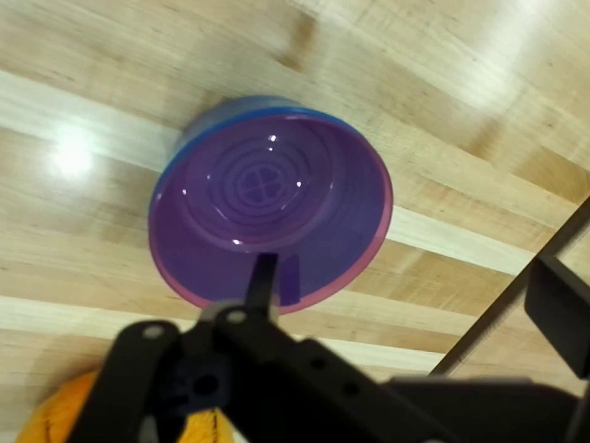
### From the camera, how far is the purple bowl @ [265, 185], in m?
0.258 m

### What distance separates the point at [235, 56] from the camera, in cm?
22.3 cm

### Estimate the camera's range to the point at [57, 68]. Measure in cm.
20.8 cm

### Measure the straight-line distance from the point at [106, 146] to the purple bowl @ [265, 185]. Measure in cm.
8.3 cm

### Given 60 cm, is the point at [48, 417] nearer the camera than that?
Yep

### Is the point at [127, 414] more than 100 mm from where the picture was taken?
Nope

